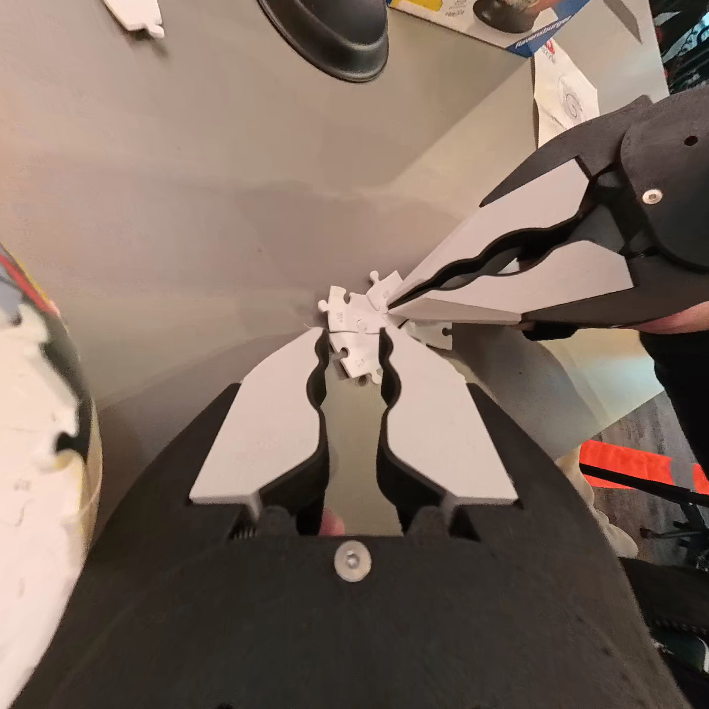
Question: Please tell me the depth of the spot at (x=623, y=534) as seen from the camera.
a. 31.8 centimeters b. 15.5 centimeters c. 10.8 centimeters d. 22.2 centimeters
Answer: a.

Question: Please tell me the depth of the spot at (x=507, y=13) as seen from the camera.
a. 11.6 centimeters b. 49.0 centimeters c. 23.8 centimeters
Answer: c.

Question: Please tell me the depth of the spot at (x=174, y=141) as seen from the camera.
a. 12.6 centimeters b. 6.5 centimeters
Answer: a.

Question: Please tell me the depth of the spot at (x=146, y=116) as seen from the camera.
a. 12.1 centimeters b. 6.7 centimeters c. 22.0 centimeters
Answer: a.

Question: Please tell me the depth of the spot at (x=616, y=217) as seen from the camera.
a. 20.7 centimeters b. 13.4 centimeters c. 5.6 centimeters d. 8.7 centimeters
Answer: b.

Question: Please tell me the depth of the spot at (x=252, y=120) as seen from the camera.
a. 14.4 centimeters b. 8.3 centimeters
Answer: a.

